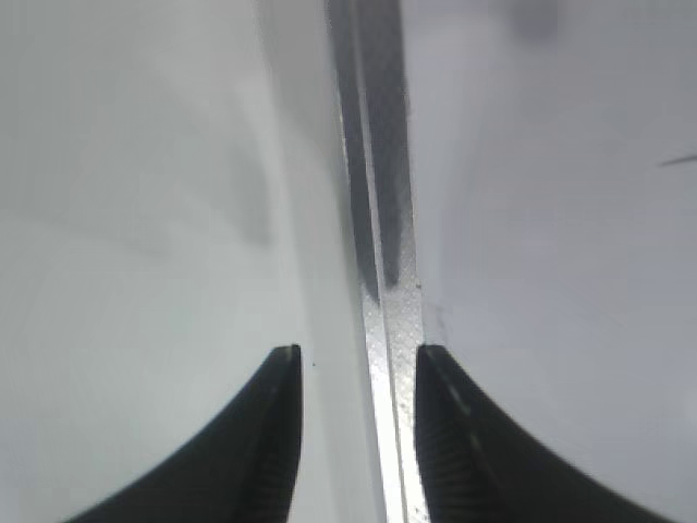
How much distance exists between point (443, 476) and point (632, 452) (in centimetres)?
12.6

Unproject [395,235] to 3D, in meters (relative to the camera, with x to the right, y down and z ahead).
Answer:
(0.014, -0.002, 0.155)

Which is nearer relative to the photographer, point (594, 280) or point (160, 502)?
point (160, 502)

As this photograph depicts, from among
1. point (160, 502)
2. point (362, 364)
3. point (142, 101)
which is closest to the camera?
point (160, 502)

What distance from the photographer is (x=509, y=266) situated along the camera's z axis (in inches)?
6.28

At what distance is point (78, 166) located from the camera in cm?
14.6

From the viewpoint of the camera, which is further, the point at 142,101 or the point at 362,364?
the point at 362,364

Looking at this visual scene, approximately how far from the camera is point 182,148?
0.474 feet

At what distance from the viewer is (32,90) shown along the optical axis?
140mm

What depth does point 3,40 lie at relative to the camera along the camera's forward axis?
0.446ft

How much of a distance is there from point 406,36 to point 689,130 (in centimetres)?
8.2

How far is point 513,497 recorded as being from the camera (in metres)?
0.066

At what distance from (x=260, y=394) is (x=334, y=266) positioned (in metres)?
0.068

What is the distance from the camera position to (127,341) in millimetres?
163

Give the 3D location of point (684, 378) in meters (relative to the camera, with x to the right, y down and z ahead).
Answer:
(0.109, 0.044, 0.175)

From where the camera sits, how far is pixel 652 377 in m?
0.175

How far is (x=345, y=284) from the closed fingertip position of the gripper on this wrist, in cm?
4.6

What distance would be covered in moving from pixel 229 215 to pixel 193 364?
5.0 cm

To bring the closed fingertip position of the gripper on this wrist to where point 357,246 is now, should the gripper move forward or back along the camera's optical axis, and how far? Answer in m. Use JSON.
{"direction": "forward", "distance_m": 0.036}

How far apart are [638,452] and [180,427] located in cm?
15.4

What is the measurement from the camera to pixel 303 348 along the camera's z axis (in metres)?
0.166

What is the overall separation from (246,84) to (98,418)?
116mm

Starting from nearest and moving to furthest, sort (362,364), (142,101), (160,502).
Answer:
(160,502), (142,101), (362,364)

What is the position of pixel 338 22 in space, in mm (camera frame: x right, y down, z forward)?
(-3, -56, 136)

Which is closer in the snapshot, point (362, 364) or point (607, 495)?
point (607, 495)

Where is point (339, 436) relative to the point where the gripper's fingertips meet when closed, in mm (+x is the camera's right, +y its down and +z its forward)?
(-6, 29, 59)

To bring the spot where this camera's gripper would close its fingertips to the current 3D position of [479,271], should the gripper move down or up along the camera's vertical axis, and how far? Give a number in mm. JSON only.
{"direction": "up", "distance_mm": 27}
